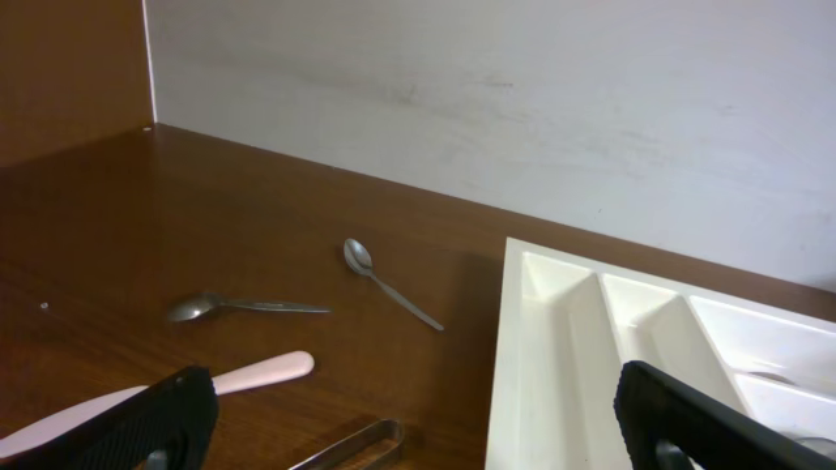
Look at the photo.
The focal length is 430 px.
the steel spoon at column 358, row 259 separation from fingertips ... 34.1 cm
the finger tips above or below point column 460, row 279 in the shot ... below
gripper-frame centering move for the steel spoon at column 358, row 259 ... left 6.2 cm and down 13.8 cm
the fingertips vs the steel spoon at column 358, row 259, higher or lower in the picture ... lower
